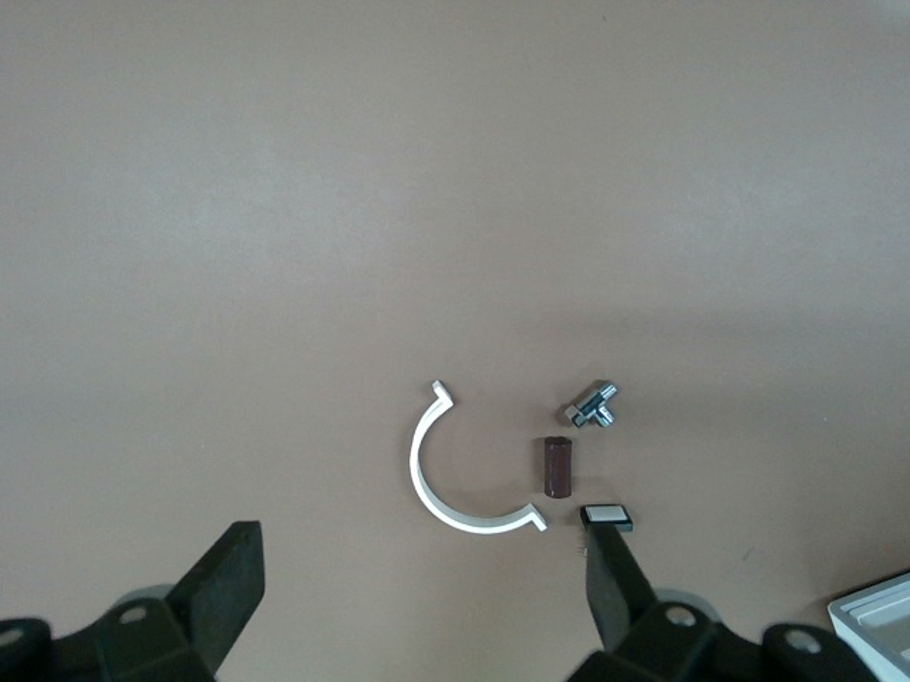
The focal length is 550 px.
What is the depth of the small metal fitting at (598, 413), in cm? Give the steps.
Physical size: about 3.8 cm
Opposite edges: (587, 396), (607, 425)
Apparent size = sqrt((607 - 587)^2 + (425 - 396)^2) = 35 px
Depth = focal length * physical size / apparent size = 550 * 3.8 / 35 = 59.7 cm
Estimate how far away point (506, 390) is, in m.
0.598
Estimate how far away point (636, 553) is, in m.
0.629
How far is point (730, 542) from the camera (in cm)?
62.8
